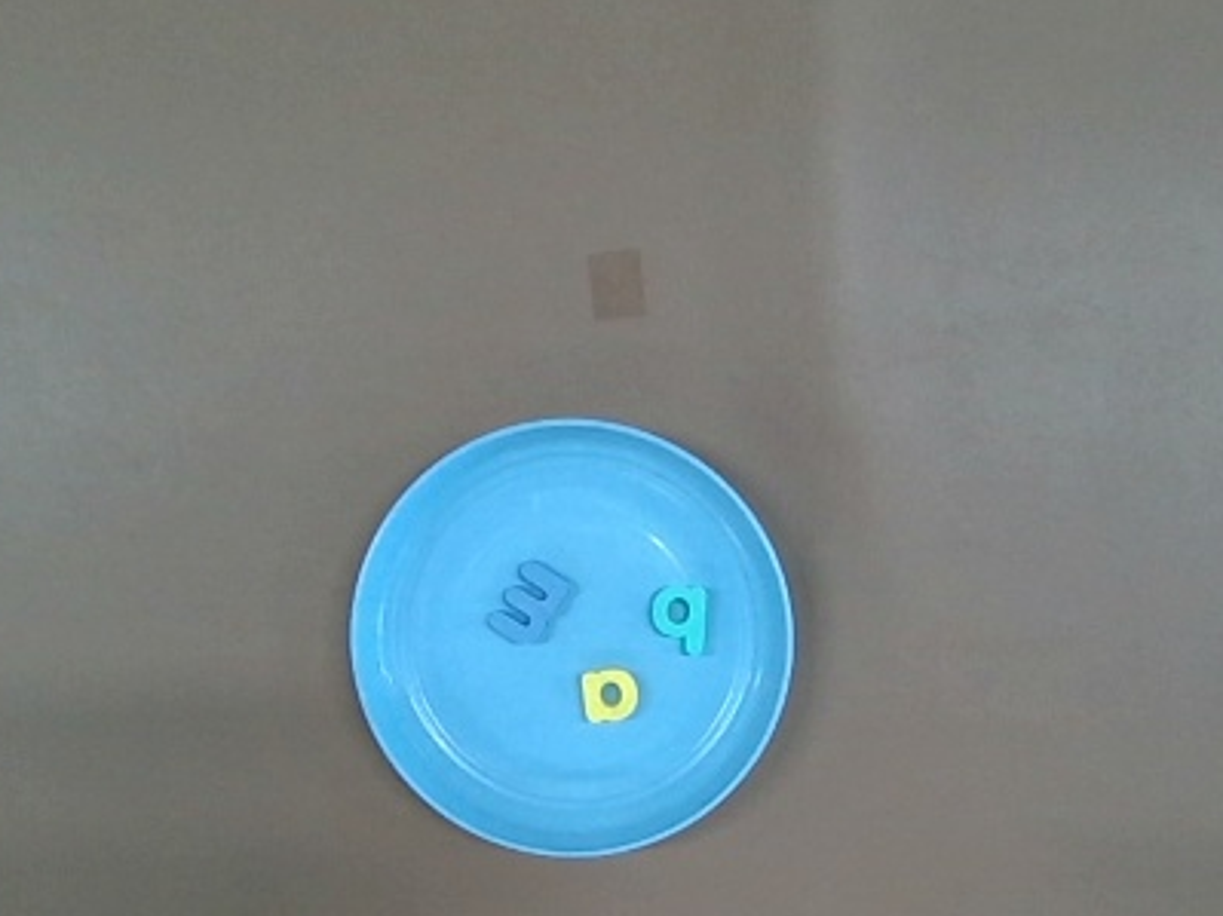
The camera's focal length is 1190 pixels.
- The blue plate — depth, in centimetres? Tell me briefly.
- Depth: 55.3 cm.
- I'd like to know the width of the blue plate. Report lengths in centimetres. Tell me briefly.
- That'd be about 20.0 cm.
